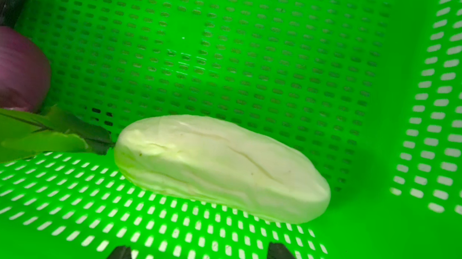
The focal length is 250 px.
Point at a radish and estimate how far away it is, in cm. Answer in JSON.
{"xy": [222, 166], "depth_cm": 13.9}
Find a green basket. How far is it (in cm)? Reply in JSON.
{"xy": [459, 55], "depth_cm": 13.6}
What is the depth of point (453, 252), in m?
0.114
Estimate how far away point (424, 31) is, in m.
0.160
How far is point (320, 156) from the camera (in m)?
0.177
